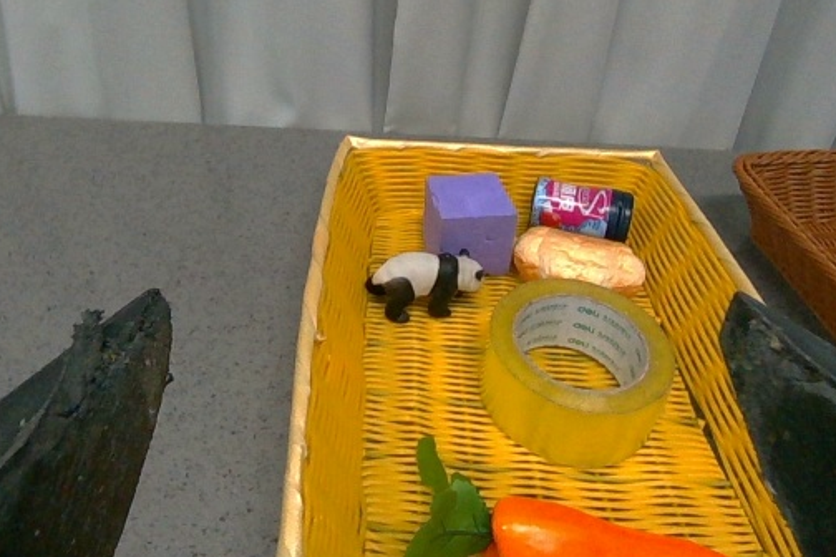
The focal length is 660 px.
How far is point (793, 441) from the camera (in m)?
0.083
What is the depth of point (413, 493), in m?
0.366
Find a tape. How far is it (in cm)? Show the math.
Location: (576, 426)
Edge pixels: (485, 358), (668, 389)
Size in pixels = sqrt((668 - 485)^2 + (389 - 358)^2) = 186 px
Actual size ≈ 10.5 cm
Distance from the camera = focal length * actual size / size in pixels = 660 * 10.5 / 186 = 37.3 cm
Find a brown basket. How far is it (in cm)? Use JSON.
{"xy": [828, 208], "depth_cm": 60.9}
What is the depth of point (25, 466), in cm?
6.5
